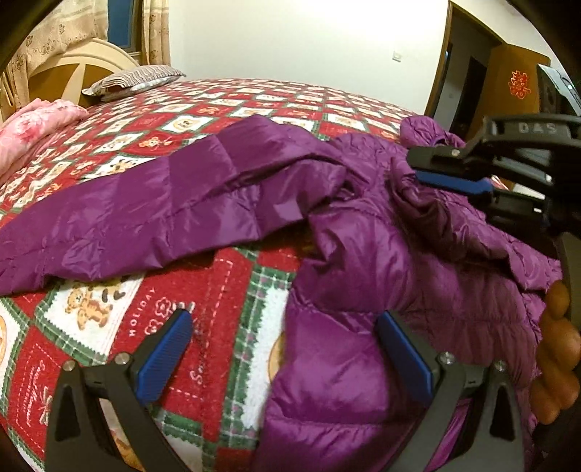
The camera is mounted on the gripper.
**Distance of the spot at pixel (205, 332) from the lens? Write numbers in words.**
ninety-four millimetres

**how far away is the spot at pixel (189, 71) from the camera in this shot
Write numbers in words.**
one thousand five hundred seven millimetres

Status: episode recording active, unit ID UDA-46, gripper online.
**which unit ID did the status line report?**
UDA-46

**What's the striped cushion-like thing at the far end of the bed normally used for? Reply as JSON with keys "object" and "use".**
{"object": "pillow", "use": "resting the head on while lying down"}

**Looking from the camera, how much further away is the spot at pixel (233, 59) than the purple jacket located at (345, 254)? Write numbers in words.**
one thousand three hundred forty-five millimetres

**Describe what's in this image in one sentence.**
A purple garment lies spread on a bed with a red, white and green patterned cover, with black gripper jaws with blue parts in the foreground and a hand at the right edge.

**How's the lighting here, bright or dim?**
Bright, evenly lit

